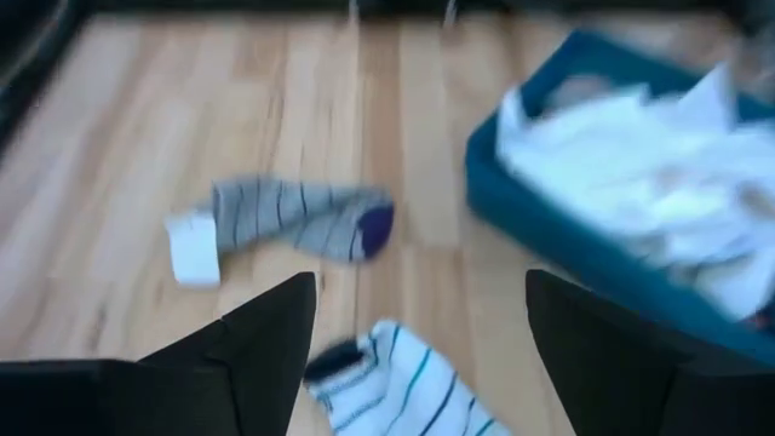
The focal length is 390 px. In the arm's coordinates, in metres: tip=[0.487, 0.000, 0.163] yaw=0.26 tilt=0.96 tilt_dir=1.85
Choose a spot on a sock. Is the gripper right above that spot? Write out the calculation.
Sock: at (332, 219)
Spot straight below the gripper: (416, 392)
Error right in the picture ≈ -0.059 m
Error up in the picture ≈ 0.128 m
Picture right, in the arm's axes = (cos(yaw), sin(yaw)) = (cos(0.26), sin(0.26)) = (0.966, 0.257)
Picture up, in the arm's axes = (-sin(yaw), cos(yaw)) = (-0.257, 0.966)
Move = error right * picture right + error up * picture up = -0.059 * (0.966, 0.257) + 0.128 * (-0.257, 0.966) = (-0.090, 0.108) m
Target = tip + move = (0.487, 0.000) + (-0.090, 0.108) = (0.397, 0.108) m
Distance to move = sqrt((-0.090)^2 + 0.108^2) = 0.141 m
Lined up (within 0.02 m)? 0.141 >= 0.02, so no
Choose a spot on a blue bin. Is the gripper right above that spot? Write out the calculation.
Blue bin: at (504, 201)
Spot straight below the gripper: (416, 392)
Error right in the picture ≈ 0.065 m
Error up in the picture ≈ 0.120 m
Picture right, in the arm's axes = (cos(yaw), sin(yaw)) = (cos(0.26), sin(0.26)) = (0.966, 0.257)
Picture up, in the arm's axes = (-sin(yaw), cos(yaw)) = (-0.257, 0.966)
Move = error right * picture right + error up * picture up = 0.065 * (0.966, 0.257) + 0.120 * (-0.257, 0.966) = (0.032, 0.133) m
Target = tip + move = (0.487, 0.000) + (0.032, 0.133) = (0.519, 0.133) m
Distance to move = sqrt(0.032^2 + 0.133^2) = 0.137 m
Lined up (within 0.02 m)? 0.137 >= 0.02, so no
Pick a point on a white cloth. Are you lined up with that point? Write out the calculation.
White cloth: at (652, 167)
Spot straight below the gripper: (416, 392)
Error right in the picture ≈ 0.148 m
Error up in the picture ≈ 0.116 m
Picture right, in the arm's axes = (cos(yaw), sin(yaw)) = (cos(0.26), sin(0.26)) = (0.966, 0.257)
Picture up, in the arm's axes = (-sin(yaw), cos(yaw)) = (-0.257, 0.966)
Move = error right * picture right + error up * picture up = 0.148 * (0.966, 0.257) + 0.116 * (-0.257, 0.966) = (0.113, 0.150) m
Target = tip + move = (0.487, 0.000) + (0.113, 0.150) = (0.600, 0.150) m
Distance to move = sqrt(0.113^2 + 0.150^2) = 0.188 m
Lined up (within 0.02 m)? 0.188 >= 0.02, so no
